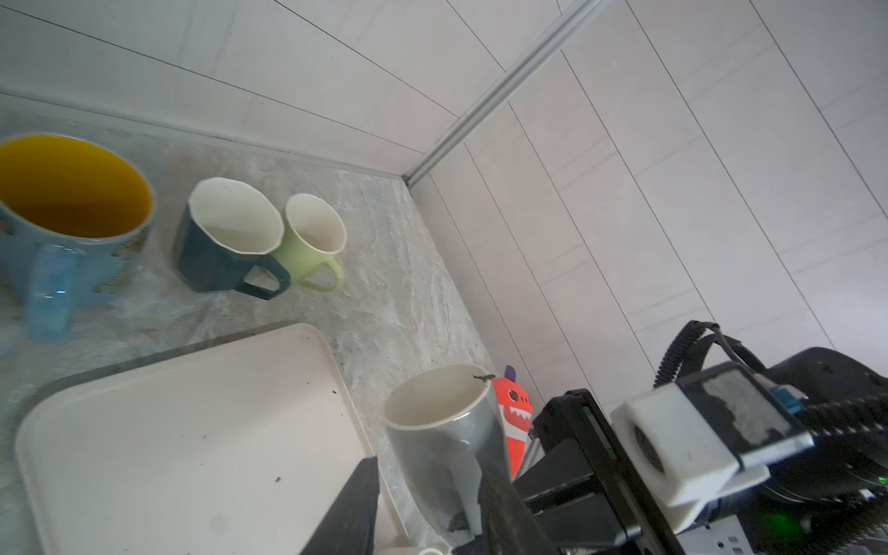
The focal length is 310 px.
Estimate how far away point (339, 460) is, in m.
0.393
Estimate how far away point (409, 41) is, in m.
0.509
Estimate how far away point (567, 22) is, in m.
0.631
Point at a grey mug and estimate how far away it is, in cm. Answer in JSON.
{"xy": [442, 422], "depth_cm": 18.0}
